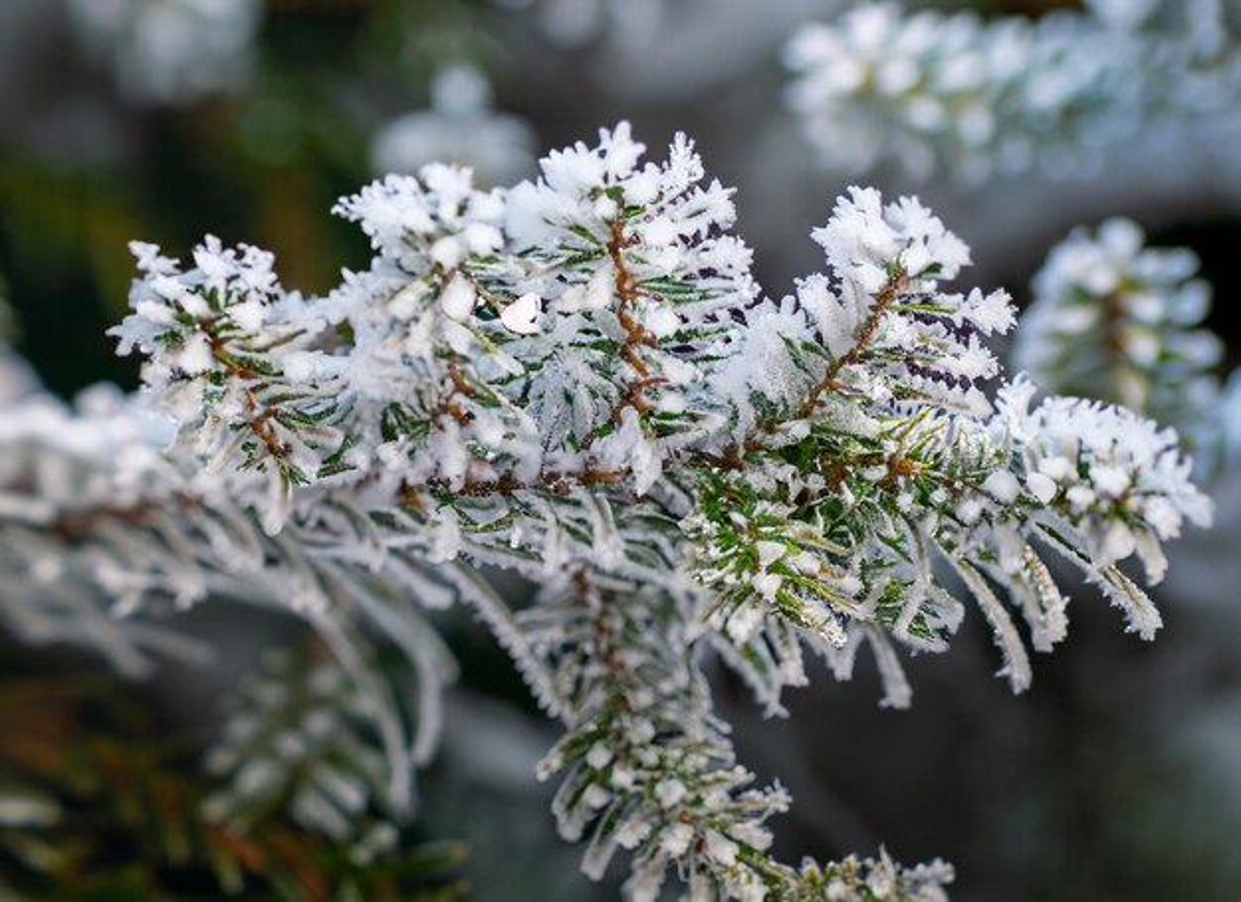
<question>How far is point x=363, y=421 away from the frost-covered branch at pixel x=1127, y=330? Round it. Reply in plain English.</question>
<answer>23 cm</answer>
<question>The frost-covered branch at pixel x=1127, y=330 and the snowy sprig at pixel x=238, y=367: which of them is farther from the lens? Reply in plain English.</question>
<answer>The frost-covered branch is the more distant one.</answer>
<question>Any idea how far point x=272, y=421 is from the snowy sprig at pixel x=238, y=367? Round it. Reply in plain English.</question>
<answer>They're about 1 cm apart.</answer>
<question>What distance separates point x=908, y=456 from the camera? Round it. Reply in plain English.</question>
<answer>31 cm from the camera.</answer>
